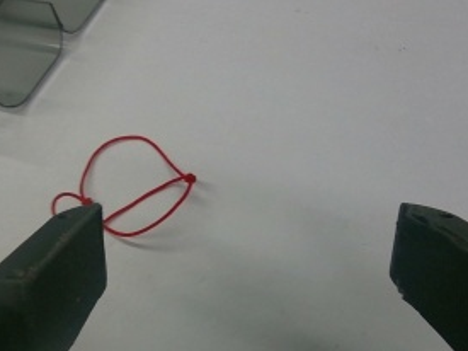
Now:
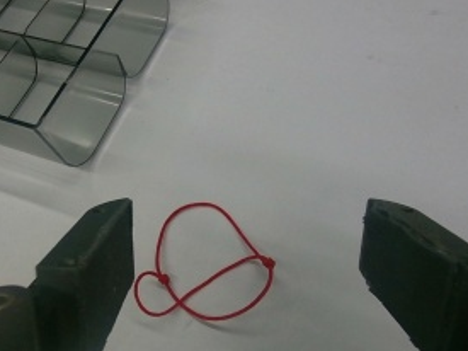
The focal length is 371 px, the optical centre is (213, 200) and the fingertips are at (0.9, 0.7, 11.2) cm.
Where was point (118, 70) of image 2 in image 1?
[52, 21]
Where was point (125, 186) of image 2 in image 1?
[57, 126]
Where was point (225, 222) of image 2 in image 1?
[154, 153]
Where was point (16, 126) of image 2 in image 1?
out of view
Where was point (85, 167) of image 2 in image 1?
[18, 111]
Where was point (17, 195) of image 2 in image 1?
out of view
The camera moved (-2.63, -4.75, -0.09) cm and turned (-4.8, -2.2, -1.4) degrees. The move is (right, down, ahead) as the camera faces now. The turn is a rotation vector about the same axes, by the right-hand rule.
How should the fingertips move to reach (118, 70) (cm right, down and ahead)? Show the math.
In image 1: (52, 21)
Lens distortion: small
Corrected for the turn = (52, 21) rotated by (4.8, 2.2, 1.4) degrees = (67, -20)
Parallax in y = -20 - 70 = -90 px
Pixels from centre = -20 - 200 = -220 px
Depth = (focal length · move down - pixels from centre · move ahead) / parallax = (371 · (-4.75) - (-220) · (-0.09)) / (-90) = (-1762.25 - 19.8) / (-90) = -1782.05 / (-90) = 19.8 cm
Right of the camera = (x - centre x) · depth / focal length = (118 - 213) · 19.8 / 371 = -5.1 cm
Down from the camera = (y - centre y) · depth / focal length = (70 - 200) · 19.8 / 371 = -6.9 cm
From the fingertips = (right, down, depth) - fingertips = (-5.1, -6.9, 19.8) - (0.9, 0.7, 11.2) = (-6.0, -7.6, 8.6) cm
Between the fingers? no
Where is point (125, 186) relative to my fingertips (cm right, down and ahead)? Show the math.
In image 1: (57, 126)
Lens distortion: small
Corrected for the turn = (57, 126) rotated by (4.8, 2.2, 1.4) degrees = (73, 91)
Parallax in y = 91 - 186 = -95 px
Pixels from centre = 91 - 200 = -109 px
Depth = (focal length · move down - pixels from centre · move ahead) / parallax = (371 · (-4.75) - (-109) · (-0.09)) / (-95) = (-1762.25 - 9.81) / (-95) = -1772.06 / (-95) = 18.7 cm
Right of the camera = (x - centre x) · depth / focal length = (125 - 213) · 18.7 / 371 = -4.4 cm
Down from the camera = (y - centre y) · depth / focal length = (186 - 200) · 18.7 / 371 = -0.7 cm
From the fingertips = (right, down, depth) - fingertips = (-4.4, -0.7, 18.7) - (0.9, 0.7, 11.2) = (-5.3, -1.4, 7.5) cm
Between the fingers? no
